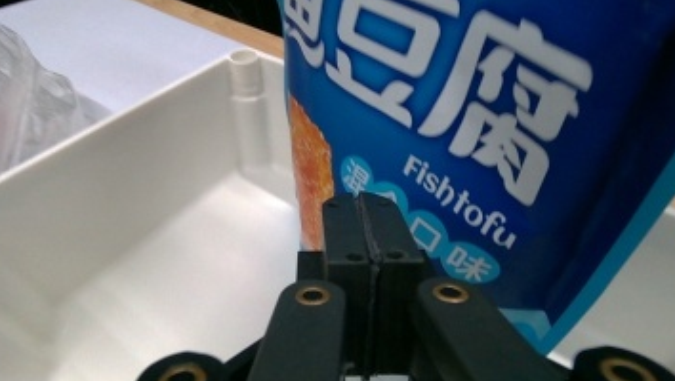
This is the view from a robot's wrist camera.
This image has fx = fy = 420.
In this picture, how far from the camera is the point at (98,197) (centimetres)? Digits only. 20.7
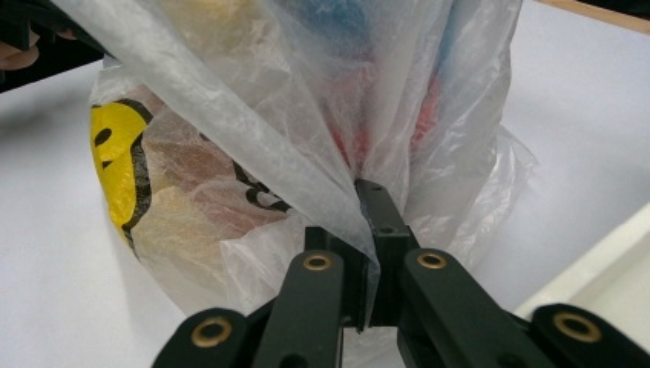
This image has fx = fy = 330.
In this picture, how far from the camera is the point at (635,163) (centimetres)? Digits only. 19.0
